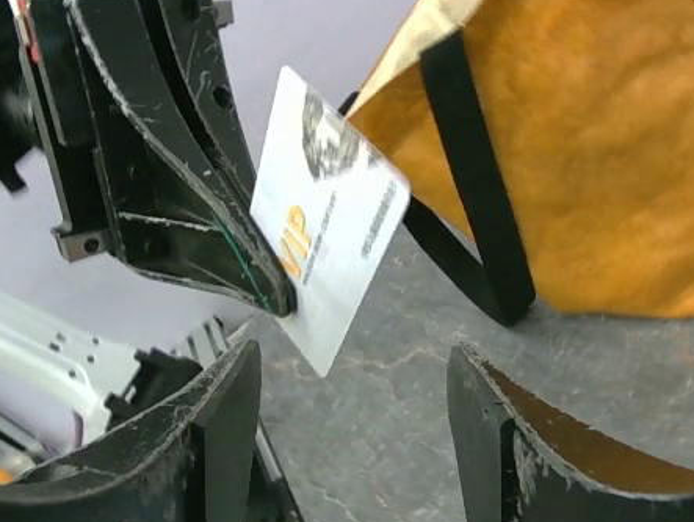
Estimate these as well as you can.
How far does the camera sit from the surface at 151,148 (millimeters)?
The depth of the surface at 151,148 is 225 mm.
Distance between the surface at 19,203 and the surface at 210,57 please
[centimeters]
The distance from the surface at 19,203 to the surface at 210,57 is 61 cm.
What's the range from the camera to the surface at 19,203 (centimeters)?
The surface at 19,203 sits 74 cm from the camera.
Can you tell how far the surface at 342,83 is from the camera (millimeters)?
The estimated depth of the surface at 342,83 from the camera is 820 mm.
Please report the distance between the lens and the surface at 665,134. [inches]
The surface at 665,134 appears at a camera distance of 15 in.
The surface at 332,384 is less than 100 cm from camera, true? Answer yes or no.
Yes
